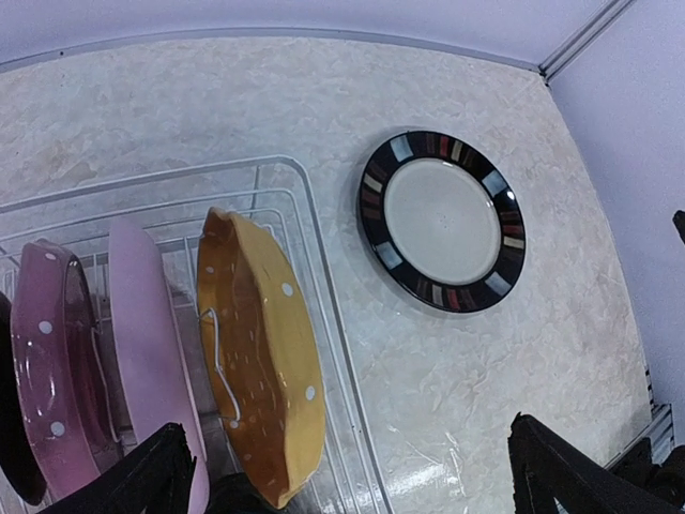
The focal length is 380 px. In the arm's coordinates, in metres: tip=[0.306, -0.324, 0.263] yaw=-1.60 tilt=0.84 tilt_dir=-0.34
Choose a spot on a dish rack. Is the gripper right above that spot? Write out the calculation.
Dish rack: pixel (268, 190)
Spot straight below the gripper: (299, 422)
Error right in the image ≈ -0.006 m
Error up in the image ≈ 0.169 m
Image right, in the arm's axes = (cos(yaw), sin(yaw)) = (cos(-1.60), sin(-1.60)) = (-0.029, -1.000)
Image up, in the arm's axes = (-sin(yaw), cos(yaw)) = (1.000, -0.029)
Move = error right * image right + error up * image up = -0.006 * (-0.029, -1.000) + 0.169 * (1.000, -0.029) = (0.169, 0.001) m
Target = tip + move = (0.306, -0.324) + (0.169, 0.001) = (0.475, -0.323) m
Length of the move = sqrt(0.169^2 + 0.001^2) = 0.169 m
Lined up (within 0.02 m)? 0.169 >= 0.02, so no
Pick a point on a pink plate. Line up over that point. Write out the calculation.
Pink plate: pixel (153, 369)
Spot straight below the gripper: (299, 422)
Error right in the image ≈ -0.063 m
Error up in the image ≈ 0.020 m
Image right, in the arm's axes = (cos(yaw), sin(yaw)) = (cos(-1.60), sin(-1.60)) = (-0.029, -1.000)
Image up, in the arm's axes = (-sin(yaw), cos(yaw)) = (1.000, -0.029)
Move = error right * image right + error up * image up = -0.063 * (-0.029, -1.000) + 0.020 * (1.000, -0.029) = (0.022, 0.062) m
Target = tip + move = (0.306, -0.324) + (0.022, 0.062) = (0.328, -0.262) m
Length of the move = sqrt(0.022^2 + 0.062^2) = 0.066 m
Already lined up (within 0.02 m)? 0.066 >= 0.02, so no
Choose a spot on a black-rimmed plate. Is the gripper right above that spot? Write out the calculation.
Black-rimmed plate: pixel (441, 216)
Spot straight below the gripper: (299, 422)
Error right in the image ≈ 0.198 m
Error up in the image ≈ 0.199 m
Image right, in the arm's axes = (cos(yaw), sin(yaw)) = (cos(-1.60), sin(-1.60)) = (-0.029, -1.000)
Image up, in the arm's axes = (-sin(yaw), cos(yaw)) = (1.000, -0.029)
Move = error right * image right + error up * image up = 0.198 * (-0.029, -1.000) + 0.199 * (1.000, -0.029) = (0.193, -0.204) m
Target = tip + move = (0.306, -0.324) + (0.193, -0.204) = (0.499, -0.528) m
Length of the move = sqrt(0.193^2 + (-0.204)^2) = 0.281 m
Lined up (within 0.02 m)? 0.281 >= 0.02, so no
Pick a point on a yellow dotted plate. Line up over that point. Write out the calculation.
Yellow dotted plate: pixel (262, 300)
Spot straight below the gripper: (299, 422)
Error right in the image ≈ -0.018 m
Error up in the image ≈ 0.053 m
Image right, in the arm's axes = (cos(yaw), sin(yaw)) = (cos(-1.60), sin(-1.60)) = (-0.029, -1.000)
Image up, in the arm's axes = (-sin(yaw), cos(yaw)) = (1.000, -0.029)
Move = error right * image right + error up * image up = -0.018 * (-0.029, -1.000) + 0.053 * (1.000, -0.029) = (0.054, 0.016) m
Target = tip + move = (0.306, -0.324) + (0.054, 0.016) = (0.360, -0.308) m
Length of the move = sqrt(0.054^2 + 0.016^2) = 0.056 m
Already lined up (within 0.02 m)? 0.056 >= 0.02, so no
